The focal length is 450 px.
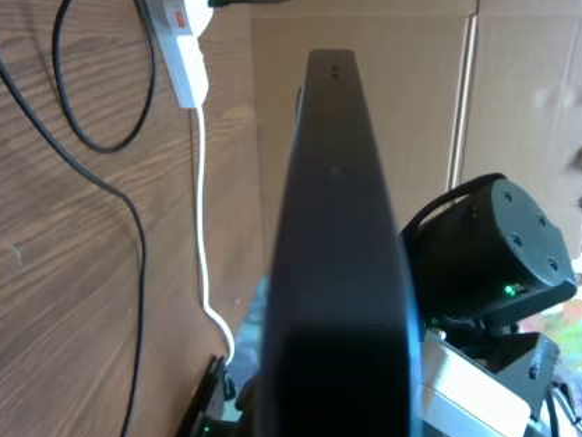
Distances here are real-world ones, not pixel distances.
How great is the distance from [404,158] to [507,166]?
221 mm

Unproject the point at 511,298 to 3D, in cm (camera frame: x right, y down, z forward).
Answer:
(10.1, 3.7, 20.4)

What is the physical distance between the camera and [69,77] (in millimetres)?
361

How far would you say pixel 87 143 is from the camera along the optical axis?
15.10 inches

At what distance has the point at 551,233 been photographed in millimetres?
222

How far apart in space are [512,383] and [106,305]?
36.9cm

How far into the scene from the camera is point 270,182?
3.448 feet

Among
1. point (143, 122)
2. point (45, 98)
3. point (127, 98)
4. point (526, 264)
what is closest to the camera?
point (526, 264)

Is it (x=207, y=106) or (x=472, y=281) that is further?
(x=207, y=106)

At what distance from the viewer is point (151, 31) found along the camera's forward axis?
0.499 meters

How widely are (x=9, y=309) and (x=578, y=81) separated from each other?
1.011 m

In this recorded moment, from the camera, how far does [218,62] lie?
28.59 inches

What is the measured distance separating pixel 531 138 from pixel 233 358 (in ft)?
2.455

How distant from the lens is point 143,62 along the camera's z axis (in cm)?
47.9

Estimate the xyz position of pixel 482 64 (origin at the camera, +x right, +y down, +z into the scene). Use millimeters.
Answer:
(383, -307, 897)

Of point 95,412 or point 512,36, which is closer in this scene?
point 95,412

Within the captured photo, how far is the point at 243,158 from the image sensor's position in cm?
89.9

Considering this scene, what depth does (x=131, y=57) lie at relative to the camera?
1.496 ft

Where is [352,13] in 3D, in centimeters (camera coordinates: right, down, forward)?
(12.3, -40.8, 90.2)

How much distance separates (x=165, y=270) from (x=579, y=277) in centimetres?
95.7

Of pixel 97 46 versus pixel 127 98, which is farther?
pixel 127 98

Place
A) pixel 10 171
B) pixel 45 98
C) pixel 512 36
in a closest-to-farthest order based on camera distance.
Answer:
pixel 10 171 → pixel 45 98 → pixel 512 36

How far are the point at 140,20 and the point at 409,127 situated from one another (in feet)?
2.091
